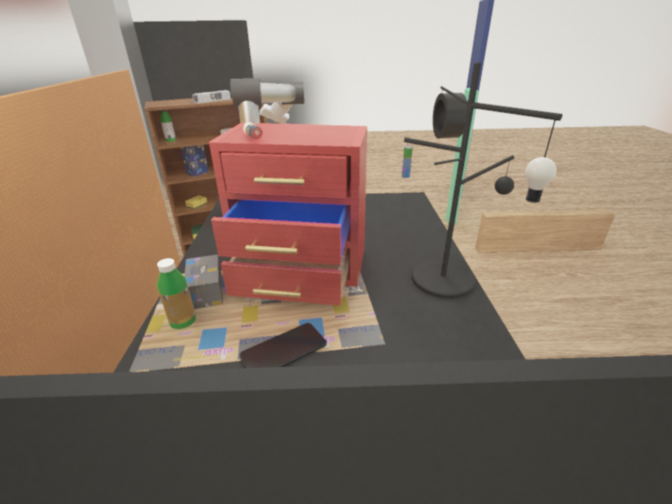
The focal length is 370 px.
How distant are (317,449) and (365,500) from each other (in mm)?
91

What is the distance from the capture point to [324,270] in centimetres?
78.9

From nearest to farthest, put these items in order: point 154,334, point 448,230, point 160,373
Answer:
1. point 160,373
2. point 154,334
3. point 448,230

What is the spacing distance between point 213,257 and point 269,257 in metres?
0.211

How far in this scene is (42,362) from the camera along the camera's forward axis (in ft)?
2.662

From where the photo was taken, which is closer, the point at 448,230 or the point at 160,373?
the point at 160,373

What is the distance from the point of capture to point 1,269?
71.6cm

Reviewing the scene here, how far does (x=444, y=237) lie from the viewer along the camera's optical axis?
112.6 cm

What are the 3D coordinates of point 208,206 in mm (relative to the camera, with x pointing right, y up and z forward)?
(-713, 257, 2102)

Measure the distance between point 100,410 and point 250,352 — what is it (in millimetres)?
466

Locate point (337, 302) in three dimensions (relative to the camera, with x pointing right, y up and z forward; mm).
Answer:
(3, -112, 824)

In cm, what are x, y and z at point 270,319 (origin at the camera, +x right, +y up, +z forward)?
(-14.2, -14.8, 81.9)

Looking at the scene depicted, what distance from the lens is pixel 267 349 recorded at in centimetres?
73.1

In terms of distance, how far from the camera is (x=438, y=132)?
0.920 meters

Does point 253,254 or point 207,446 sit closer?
point 207,446

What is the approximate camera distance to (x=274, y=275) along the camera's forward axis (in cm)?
81.1

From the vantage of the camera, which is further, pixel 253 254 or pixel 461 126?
pixel 461 126

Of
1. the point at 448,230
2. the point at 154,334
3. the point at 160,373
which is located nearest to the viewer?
the point at 160,373

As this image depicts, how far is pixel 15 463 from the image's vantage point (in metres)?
0.297

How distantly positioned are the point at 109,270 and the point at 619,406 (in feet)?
3.822

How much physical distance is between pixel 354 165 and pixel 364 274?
310 millimetres

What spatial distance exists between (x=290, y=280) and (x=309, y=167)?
9.53 inches

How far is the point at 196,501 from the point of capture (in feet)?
1.097
